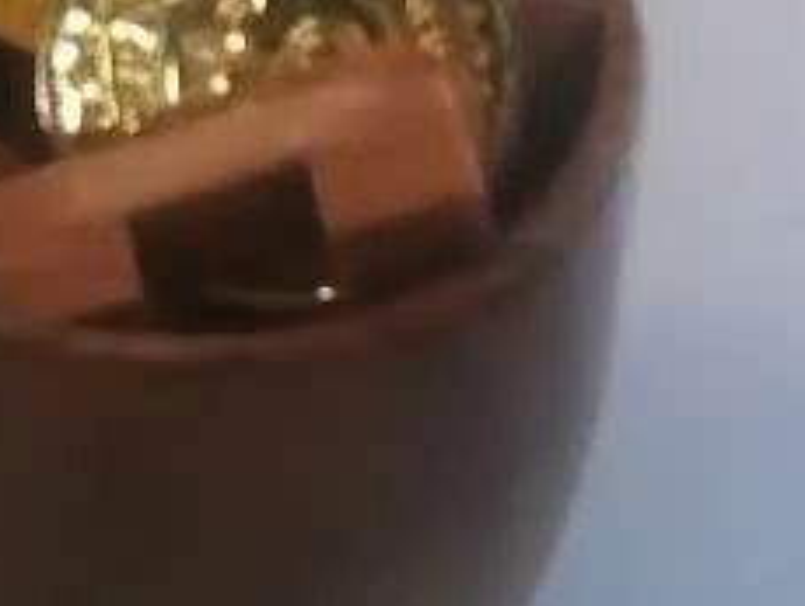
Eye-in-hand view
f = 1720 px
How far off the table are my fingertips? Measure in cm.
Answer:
Around 4.9 cm
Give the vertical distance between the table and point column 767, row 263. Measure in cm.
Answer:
Around 0.0 cm
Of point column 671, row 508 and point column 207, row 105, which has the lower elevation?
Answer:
Point column 671, row 508
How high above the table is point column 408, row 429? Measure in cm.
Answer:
Around 6.2 cm
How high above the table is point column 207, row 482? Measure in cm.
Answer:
Around 6.2 cm
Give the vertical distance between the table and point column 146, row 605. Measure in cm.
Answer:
Around 5.1 cm
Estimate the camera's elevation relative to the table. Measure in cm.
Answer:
Around 15.7 cm
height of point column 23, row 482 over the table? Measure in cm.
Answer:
Around 6.0 cm
